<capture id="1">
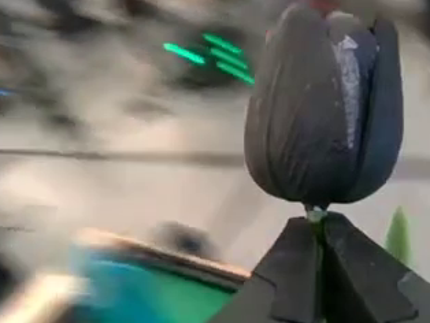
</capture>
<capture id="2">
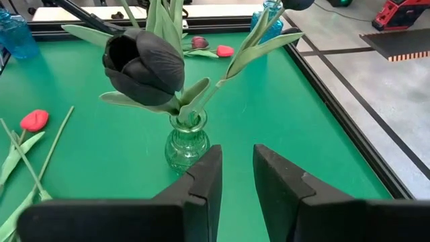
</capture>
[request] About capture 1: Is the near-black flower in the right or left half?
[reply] right
